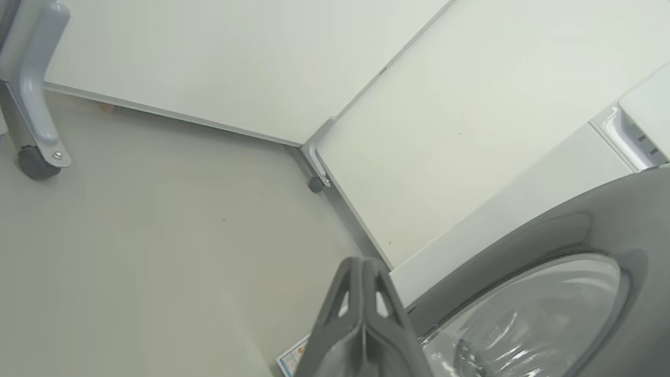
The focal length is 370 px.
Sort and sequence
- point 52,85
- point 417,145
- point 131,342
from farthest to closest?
point 417,145 → point 52,85 → point 131,342

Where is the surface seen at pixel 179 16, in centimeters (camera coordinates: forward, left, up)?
(79.9, 31.2, 34.6)

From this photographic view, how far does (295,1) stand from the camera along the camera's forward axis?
90.8 centimetres

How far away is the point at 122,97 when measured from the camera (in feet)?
2.72

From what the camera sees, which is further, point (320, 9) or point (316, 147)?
point (316, 147)

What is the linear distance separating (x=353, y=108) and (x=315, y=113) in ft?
0.42

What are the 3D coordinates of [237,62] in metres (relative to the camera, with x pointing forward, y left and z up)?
(0.963, 0.235, 0.307)

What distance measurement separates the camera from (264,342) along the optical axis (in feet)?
2.36

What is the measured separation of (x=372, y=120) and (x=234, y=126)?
43.0cm

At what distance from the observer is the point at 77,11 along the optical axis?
690 millimetres

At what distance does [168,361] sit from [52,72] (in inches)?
22.39

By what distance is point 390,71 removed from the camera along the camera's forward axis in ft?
3.96

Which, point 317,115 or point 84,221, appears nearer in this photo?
point 84,221

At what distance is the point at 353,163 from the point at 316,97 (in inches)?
9.44

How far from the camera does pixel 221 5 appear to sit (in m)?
0.83

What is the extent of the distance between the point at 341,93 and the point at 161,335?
2.990 feet

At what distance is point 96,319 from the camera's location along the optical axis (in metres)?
0.51

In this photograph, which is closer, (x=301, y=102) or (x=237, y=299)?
(x=237, y=299)

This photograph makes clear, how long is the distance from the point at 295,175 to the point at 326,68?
0.35 meters

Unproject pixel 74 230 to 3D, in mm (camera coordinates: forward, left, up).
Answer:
(566, 388, -63)

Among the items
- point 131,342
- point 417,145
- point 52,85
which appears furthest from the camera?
point 417,145

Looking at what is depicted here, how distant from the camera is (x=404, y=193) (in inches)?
44.89

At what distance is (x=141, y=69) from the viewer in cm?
83.0
